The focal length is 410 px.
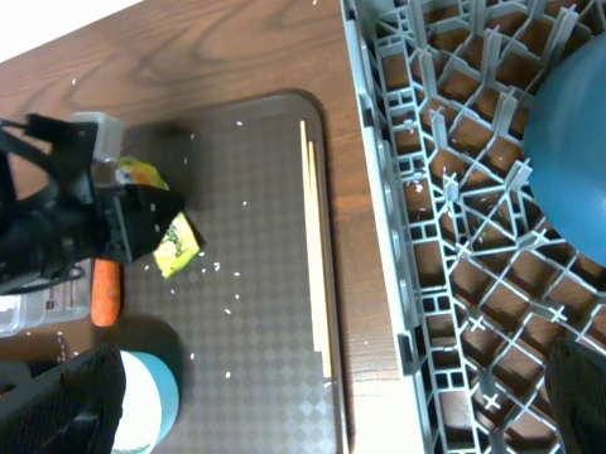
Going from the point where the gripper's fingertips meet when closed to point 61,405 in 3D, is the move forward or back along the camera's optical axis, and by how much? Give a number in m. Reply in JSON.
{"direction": "back", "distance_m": 0.018}

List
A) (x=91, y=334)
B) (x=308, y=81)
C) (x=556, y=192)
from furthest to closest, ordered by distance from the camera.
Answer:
(x=91, y=334) → (x=308, y=81) → (x=556, y=192)

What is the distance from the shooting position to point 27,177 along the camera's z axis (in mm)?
592

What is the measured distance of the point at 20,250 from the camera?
311 millimetres

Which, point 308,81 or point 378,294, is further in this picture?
point 308,81

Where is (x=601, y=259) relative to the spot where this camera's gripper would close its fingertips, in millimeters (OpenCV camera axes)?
(204, -11, 178)

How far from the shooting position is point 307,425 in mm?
405

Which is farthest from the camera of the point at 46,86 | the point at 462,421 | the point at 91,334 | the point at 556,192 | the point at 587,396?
the point at 46,86

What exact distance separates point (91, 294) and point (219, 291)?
0.175 metres

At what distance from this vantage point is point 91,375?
0.278 ft

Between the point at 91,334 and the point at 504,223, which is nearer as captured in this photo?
the point at 504,223

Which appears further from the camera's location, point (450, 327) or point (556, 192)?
point (450, 327)

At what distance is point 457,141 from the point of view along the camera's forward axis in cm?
38.0

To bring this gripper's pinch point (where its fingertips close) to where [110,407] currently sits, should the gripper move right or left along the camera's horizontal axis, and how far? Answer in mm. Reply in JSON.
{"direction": "left", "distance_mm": 49}

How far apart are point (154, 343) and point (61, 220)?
0.198 m

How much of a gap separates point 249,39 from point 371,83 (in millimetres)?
208

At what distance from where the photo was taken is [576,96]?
0.266 meters

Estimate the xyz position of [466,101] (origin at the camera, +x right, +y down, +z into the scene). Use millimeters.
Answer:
(157, -121, 380)

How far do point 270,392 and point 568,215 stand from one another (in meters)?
0.320

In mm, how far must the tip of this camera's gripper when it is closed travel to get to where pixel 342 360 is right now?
324

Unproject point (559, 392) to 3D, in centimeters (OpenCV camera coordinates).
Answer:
(5.7, 3.7, 8.5)

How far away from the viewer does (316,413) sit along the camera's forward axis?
40.3 cm

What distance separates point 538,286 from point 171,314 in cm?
38.1

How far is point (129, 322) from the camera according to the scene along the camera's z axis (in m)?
0.497

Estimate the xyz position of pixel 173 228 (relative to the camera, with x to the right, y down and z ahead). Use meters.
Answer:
(-0.143, 0.002, 0.472)

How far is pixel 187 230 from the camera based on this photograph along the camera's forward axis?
47.0 cm

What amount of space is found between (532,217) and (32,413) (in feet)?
1.205
